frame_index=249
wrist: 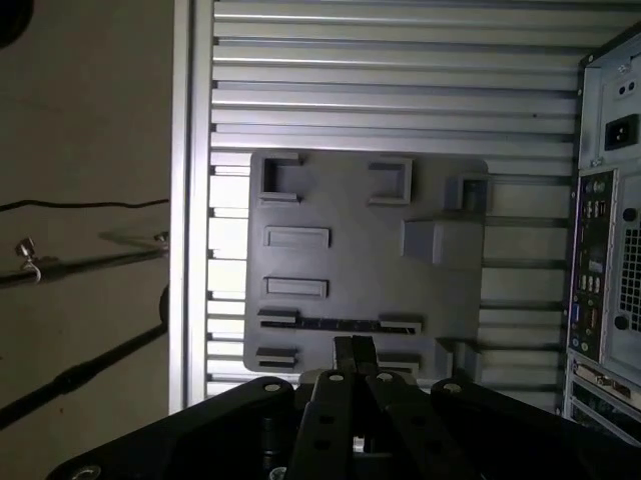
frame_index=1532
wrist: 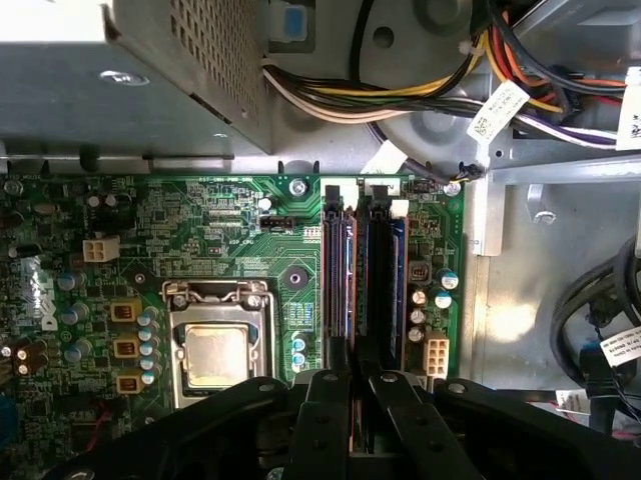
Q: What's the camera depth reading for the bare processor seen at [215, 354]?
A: 0.191 metres
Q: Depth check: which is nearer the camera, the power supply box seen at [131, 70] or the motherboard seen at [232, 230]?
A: the power supply box
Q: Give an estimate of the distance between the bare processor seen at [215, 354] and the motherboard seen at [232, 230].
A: 0.061 metres
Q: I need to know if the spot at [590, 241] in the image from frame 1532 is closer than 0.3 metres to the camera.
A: yep
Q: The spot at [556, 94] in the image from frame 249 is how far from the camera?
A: 0.361 metres
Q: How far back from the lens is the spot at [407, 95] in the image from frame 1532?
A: 0.182 metres
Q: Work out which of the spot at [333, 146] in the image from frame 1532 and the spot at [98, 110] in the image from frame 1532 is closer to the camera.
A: the spot at [98, 110] in the image from frame 1532
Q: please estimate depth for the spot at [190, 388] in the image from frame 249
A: 0.384 metres
